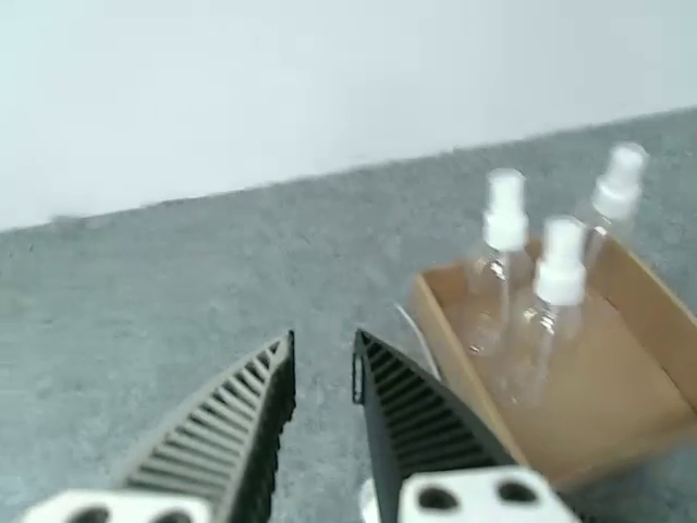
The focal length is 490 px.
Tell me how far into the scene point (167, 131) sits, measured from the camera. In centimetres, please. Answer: 44.0
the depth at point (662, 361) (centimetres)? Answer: 32.2
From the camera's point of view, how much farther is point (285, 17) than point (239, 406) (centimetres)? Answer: 30.2
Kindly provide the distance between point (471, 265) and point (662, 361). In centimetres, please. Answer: 13.6
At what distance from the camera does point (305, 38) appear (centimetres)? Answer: 41.0
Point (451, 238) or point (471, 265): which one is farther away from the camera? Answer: point (451, 238)
